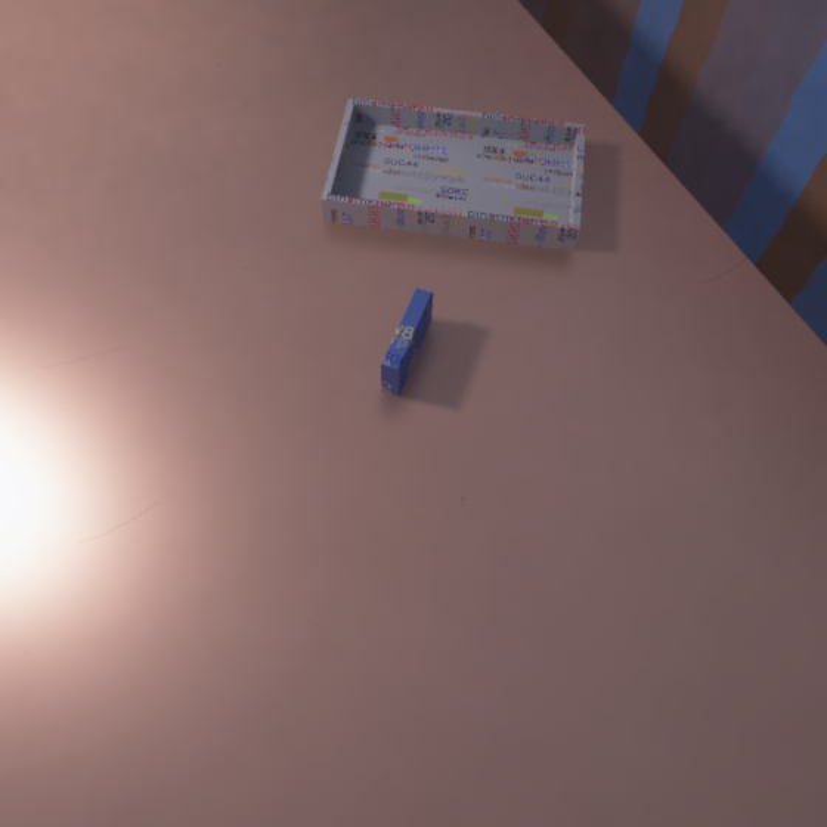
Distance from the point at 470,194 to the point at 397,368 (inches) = 6in
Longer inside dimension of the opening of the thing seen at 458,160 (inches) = 6in
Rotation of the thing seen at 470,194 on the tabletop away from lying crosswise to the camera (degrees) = 8°
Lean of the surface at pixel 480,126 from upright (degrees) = 1°
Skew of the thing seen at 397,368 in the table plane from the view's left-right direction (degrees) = 70°
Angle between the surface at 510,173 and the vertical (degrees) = 90°
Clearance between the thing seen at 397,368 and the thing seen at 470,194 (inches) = 3in
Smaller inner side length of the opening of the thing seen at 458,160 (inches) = 3in
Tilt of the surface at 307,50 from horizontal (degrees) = 0°
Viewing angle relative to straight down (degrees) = 29°
